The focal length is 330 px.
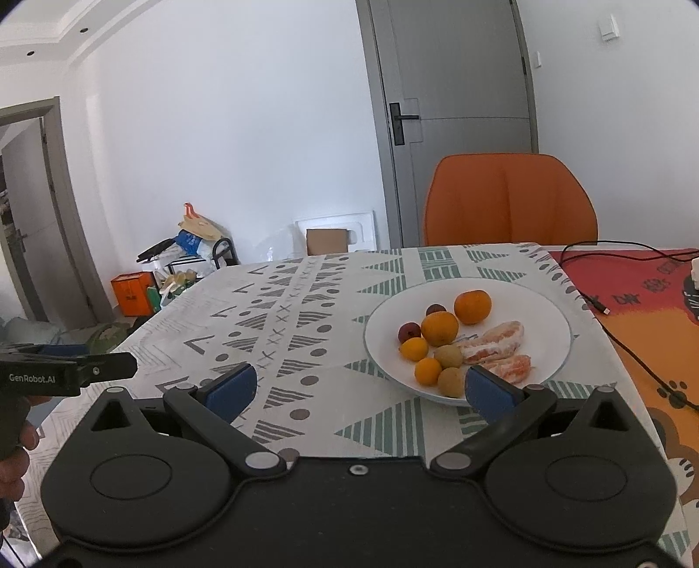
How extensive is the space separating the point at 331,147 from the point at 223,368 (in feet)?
5.230

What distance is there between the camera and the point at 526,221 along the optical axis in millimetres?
785

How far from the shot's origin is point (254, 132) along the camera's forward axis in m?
1.698

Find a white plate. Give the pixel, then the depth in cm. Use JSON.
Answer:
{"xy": [546, 315], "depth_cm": 30.9}

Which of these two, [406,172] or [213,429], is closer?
[213,429]

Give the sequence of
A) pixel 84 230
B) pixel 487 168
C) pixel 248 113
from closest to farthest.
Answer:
pixel 487 168, pixel 248 113, pixel 84 230

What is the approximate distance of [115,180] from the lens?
191.9 centimetres

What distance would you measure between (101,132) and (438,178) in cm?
262.8

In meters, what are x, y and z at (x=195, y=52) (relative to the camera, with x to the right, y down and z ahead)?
(-1.050, -1.515, 1.476)

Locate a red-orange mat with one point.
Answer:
[647, 297]

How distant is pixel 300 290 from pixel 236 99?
66.94 inches

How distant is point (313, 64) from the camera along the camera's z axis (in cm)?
148.1

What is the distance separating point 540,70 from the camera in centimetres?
119.1

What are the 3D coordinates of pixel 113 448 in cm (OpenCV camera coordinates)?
(-5.2, 3.4, 4.8)

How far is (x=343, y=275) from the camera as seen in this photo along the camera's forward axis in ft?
1.791

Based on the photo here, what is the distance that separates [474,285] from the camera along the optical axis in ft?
1.264

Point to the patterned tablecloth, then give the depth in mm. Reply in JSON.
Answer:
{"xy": [306, 315], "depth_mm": 442}

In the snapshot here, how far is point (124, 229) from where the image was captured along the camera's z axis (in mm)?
2101

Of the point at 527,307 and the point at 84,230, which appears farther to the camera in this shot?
the point at 84,230

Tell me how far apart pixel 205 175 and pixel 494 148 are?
1.755 metres
